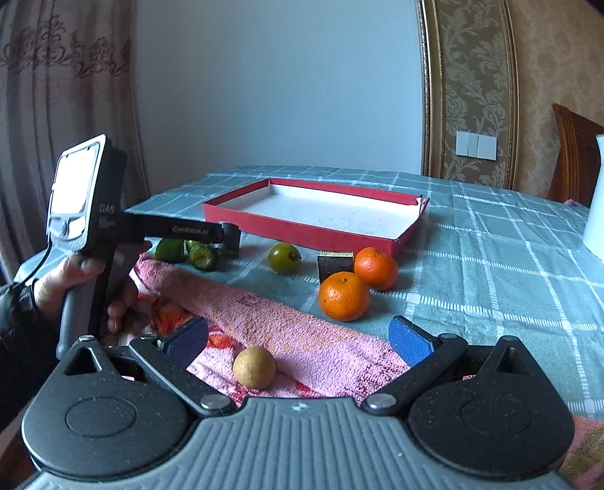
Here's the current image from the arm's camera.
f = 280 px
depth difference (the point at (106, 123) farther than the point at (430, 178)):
221 millimetres
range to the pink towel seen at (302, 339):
202 millimetres
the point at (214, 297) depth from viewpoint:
247 millimetres
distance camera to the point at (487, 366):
61 millimetres
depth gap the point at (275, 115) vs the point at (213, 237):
745 millimetres
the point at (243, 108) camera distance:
1008 millimetres
